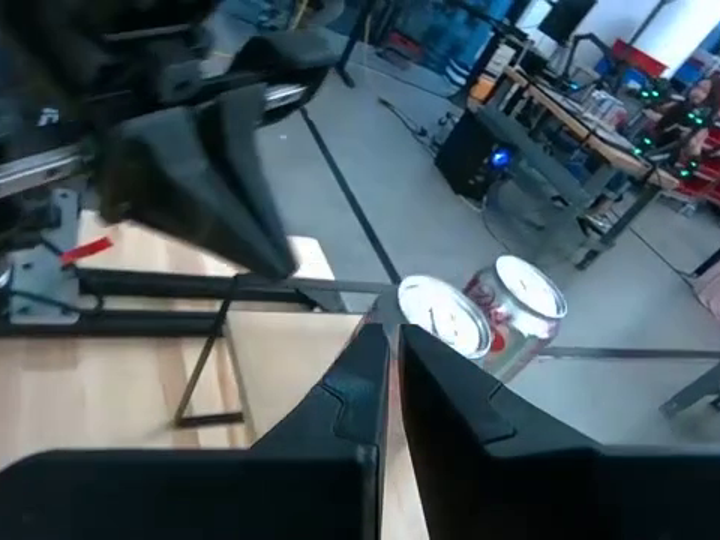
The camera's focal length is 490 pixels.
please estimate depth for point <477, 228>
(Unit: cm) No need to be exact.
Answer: 311 cm
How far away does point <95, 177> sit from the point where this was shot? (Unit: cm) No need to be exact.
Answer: 18 cm
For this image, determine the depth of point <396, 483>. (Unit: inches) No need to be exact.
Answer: 12 in
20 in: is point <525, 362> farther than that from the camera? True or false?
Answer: false
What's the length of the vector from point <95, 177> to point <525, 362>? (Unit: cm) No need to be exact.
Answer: 27 cm
